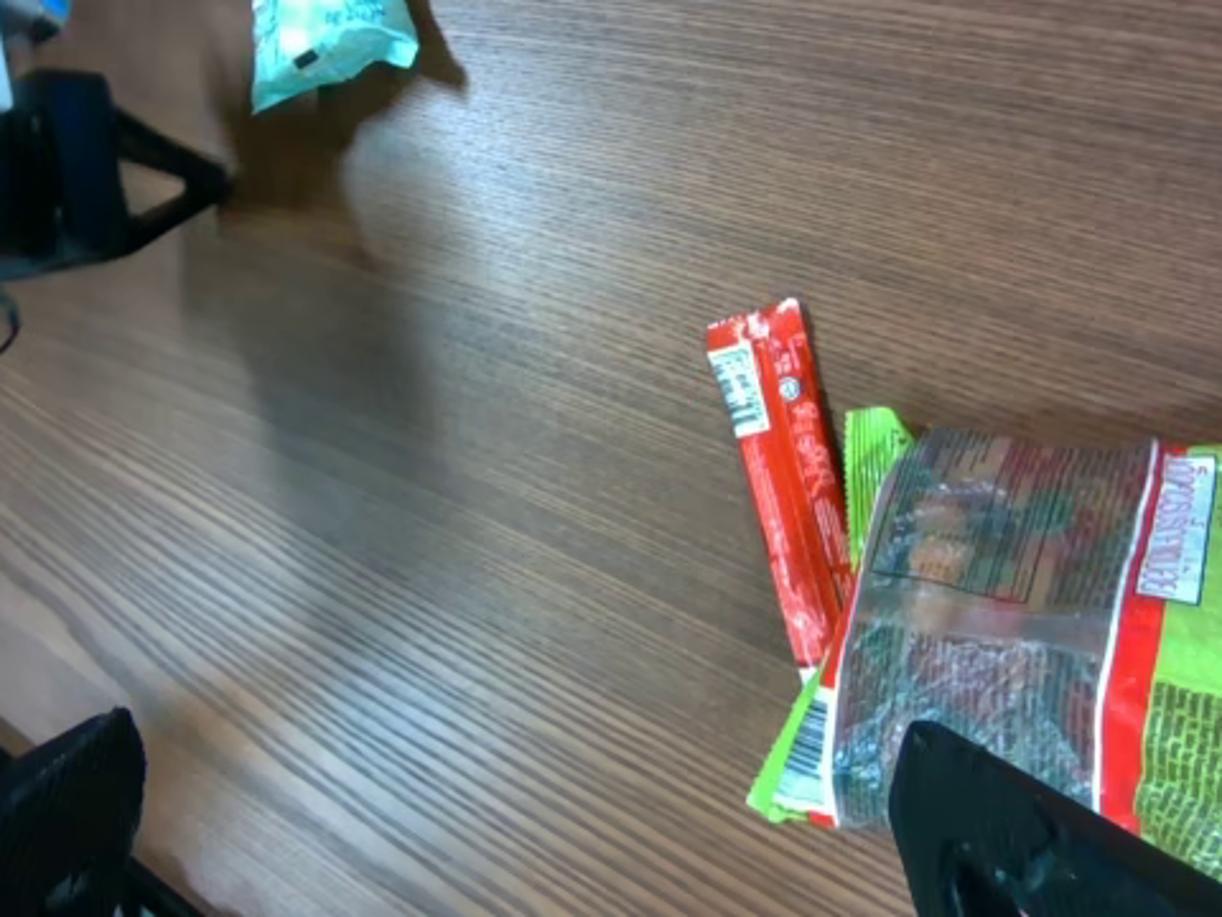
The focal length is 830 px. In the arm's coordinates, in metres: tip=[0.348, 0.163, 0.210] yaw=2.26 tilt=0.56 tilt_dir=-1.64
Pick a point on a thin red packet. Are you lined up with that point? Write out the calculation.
Thin red packet: pixel (759, 352)
Going straight down, the gripper lands at: (772, 530)
Error right in the image ≈ -0.007 m
Error up in the image ≈ 0.062 m
Image right, in the arm's axes = (cos(yaw), sin(yaw)) = (cos(2.26), sin(2.26)) = (-0.636, 0.772)
Image up, in the arm's axes = (-sin(yaw), cos(yaw)) = (-0.772, -0.636)
Move = error right × image right + error up × image up = -0.007 × (-0.636, 0.772) + 0.062 × (-0.772, -0.636) = (-0.043, -0.045) m
New position = tip + move = (0.348, 0.163) + (-0.043, -0.045) = (0.305, 0.118) m
Distance to move = √((-0.043)² + (-0.045)²) = 0.062 m
Lined up (within 0.02 m)? 0.062 ≥ 0.02, so no
